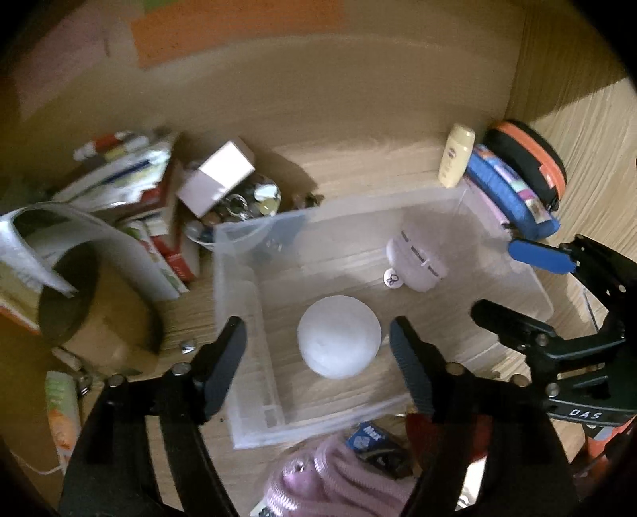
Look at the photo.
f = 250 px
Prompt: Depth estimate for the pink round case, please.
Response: about 187 millimeters

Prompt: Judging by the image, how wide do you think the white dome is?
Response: about 63 millimeters

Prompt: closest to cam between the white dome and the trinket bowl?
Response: the white dome

